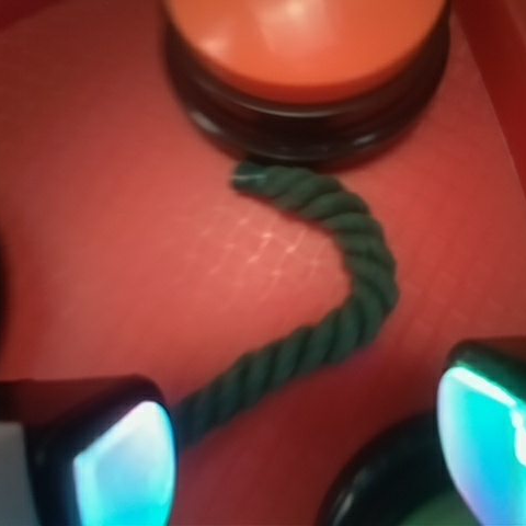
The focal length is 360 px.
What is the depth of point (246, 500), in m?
0.101
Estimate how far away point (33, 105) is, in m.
0.115
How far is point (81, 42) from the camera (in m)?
0.118
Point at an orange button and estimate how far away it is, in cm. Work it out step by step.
Pixel: (301, 52)
Opposite edges: (193, 51), (418, 51)
Size in pixels = 418 - 193 = 225 px
Actual size ~ 5.4 cm
Distance = focal length * actual size / size in pixels = 360 * 5.4 / 225 = 8.6 cm
